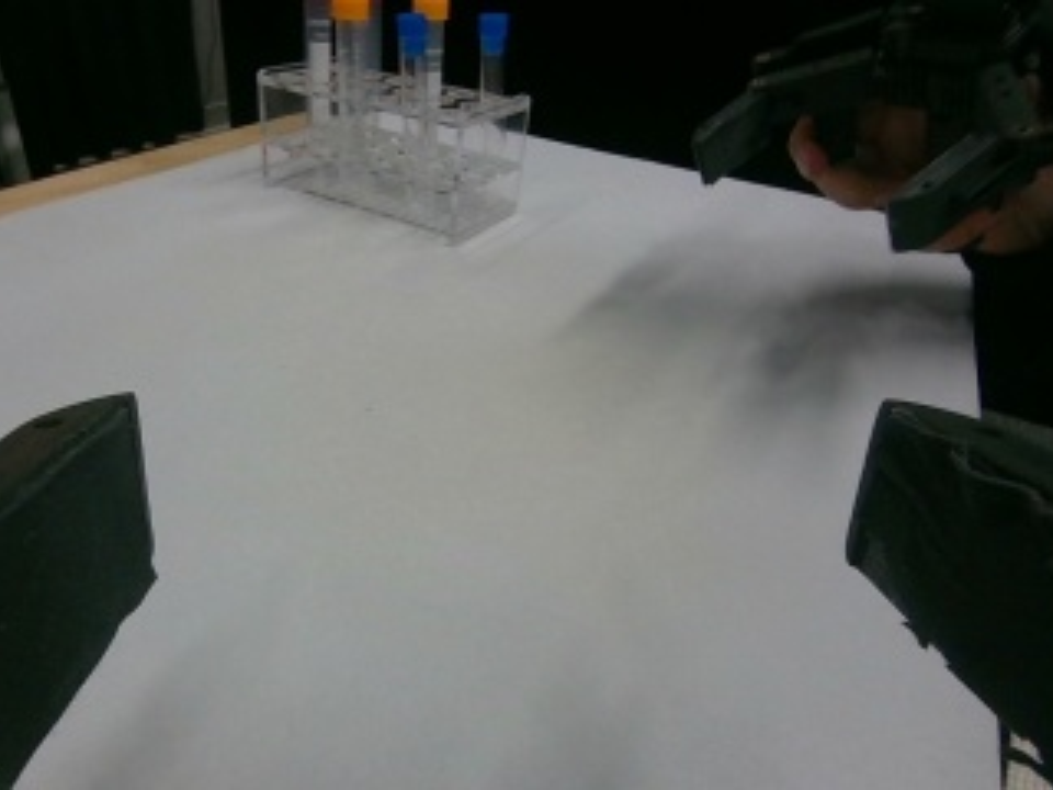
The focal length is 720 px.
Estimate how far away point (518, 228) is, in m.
0.452
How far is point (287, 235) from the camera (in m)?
0.422
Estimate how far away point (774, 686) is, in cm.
19.2
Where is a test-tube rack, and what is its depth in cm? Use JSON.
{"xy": [366, 162], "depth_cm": 45.3}
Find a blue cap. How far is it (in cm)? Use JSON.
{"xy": [495, 41], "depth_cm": 43.2}
